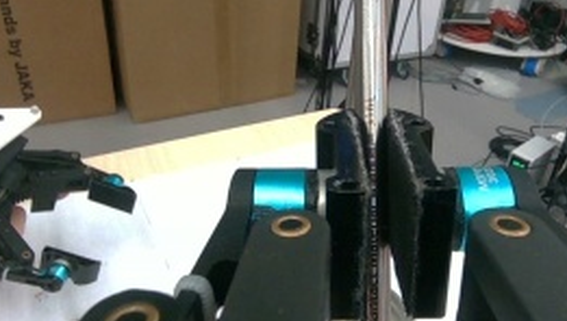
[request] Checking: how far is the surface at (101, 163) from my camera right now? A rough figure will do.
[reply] about 62 cm
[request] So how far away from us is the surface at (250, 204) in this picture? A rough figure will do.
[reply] about 9 cm
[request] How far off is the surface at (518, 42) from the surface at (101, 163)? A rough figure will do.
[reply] about 282 cm
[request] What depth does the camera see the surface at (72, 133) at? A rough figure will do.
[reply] about 190 cm
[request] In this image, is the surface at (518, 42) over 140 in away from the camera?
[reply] no
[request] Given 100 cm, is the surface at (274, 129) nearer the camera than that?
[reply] yes
